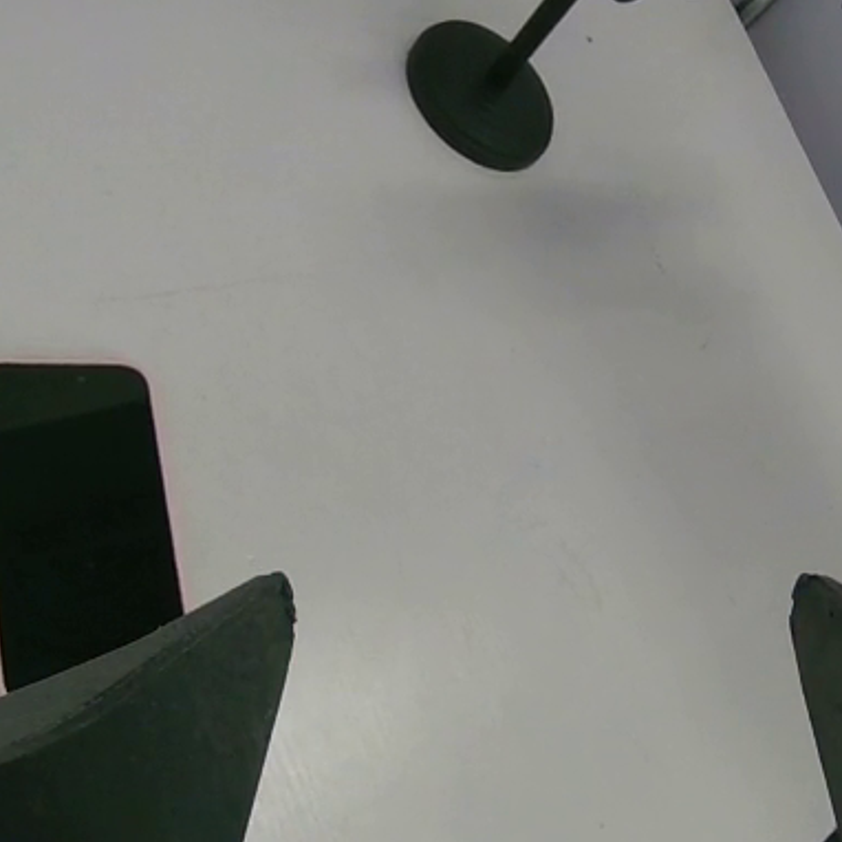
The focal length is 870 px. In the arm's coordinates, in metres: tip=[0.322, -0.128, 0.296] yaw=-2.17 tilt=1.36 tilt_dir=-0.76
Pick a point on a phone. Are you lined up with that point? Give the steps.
Phone: pixel (71, 497)
Going straight down, the gripper lands at: (151, 761)
Offset right in the picture ≈ -0.053 m
Offset up in the picture ≈ 0.103 m
Picture right, in the arm's axes = (cos(yaw), sin(yaw)) = (cos(-2.17), sin(-2.17)) = (-0.564, -0.826)
Picture up, in the arm's axes = (-sin(yaw), cos(yaw)) = (0.826, -0.564)
Move = offset right × picture right + offset up × picture up = -0.053 × (-0.564, -0.826) + 0.103 × (0.826, -0.564) = (0.115, -0.014) m
Goal = tip + move = (0.322, -0.128) + (0.115, -0.014) = (0.437, -0.142) m
Length of the move = √(0.115² + (-0.014)²) = 0.116 m
Lined up (within 0.02 m)? 0.116 ≥ 0.02, so no
